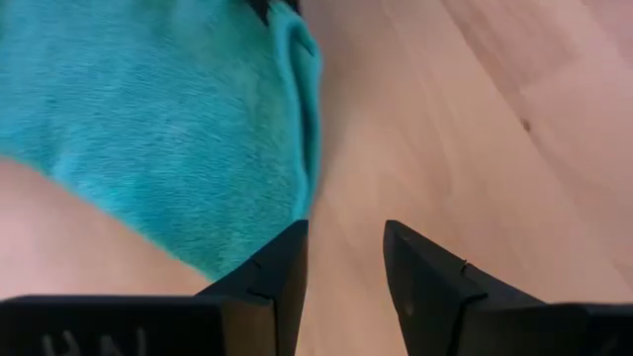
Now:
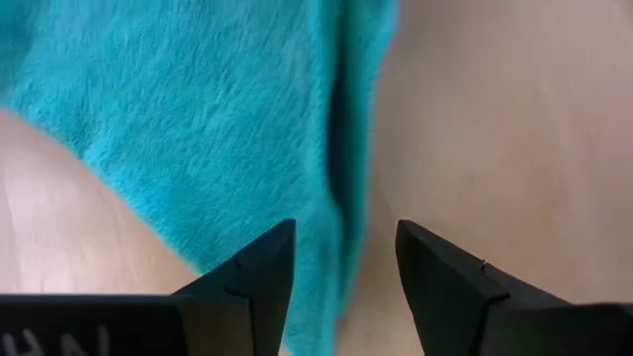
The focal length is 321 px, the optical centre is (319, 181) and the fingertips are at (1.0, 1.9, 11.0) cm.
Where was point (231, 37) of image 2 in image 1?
[185, 65]
